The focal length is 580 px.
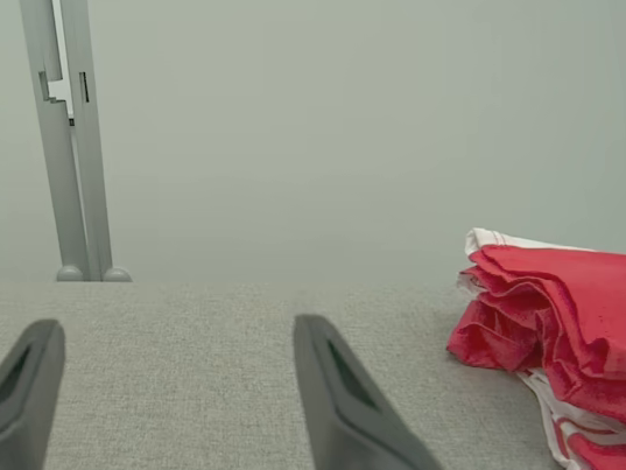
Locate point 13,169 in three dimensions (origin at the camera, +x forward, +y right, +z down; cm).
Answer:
(71.2, -39.1, -9.2)

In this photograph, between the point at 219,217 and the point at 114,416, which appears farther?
the point at 219,217

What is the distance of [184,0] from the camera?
2.177 feet

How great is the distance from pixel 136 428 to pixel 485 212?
2.025 ft

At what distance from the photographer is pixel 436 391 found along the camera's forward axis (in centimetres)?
34.7

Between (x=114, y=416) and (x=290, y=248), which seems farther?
(x=290, y=248)

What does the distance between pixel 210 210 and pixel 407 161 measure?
24.8cm

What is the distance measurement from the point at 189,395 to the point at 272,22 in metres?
0.497

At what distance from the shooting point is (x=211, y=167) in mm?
738

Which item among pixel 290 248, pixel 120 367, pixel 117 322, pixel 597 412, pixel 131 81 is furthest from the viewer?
pixel 290 248

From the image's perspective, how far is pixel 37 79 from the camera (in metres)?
0.677

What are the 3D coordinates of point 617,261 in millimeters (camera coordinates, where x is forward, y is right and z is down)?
(370, 165, 17)

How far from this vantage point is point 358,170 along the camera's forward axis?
76.7 centimetres

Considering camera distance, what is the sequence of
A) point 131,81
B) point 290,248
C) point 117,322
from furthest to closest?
point 290,248 → point 131,81 → point 117,322

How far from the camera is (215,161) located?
736 mm

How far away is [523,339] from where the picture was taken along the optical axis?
0.356 metres

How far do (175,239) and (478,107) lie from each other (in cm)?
39.6

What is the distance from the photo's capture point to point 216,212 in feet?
2.499

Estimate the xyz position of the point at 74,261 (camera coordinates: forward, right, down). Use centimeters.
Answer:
(77.2, -33.2, 3.6)

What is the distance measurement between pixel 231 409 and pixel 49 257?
564 mm

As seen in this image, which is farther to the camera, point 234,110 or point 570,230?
point 570,230

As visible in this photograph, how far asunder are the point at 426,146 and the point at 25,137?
1.649 ft

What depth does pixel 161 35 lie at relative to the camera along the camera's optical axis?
672mm
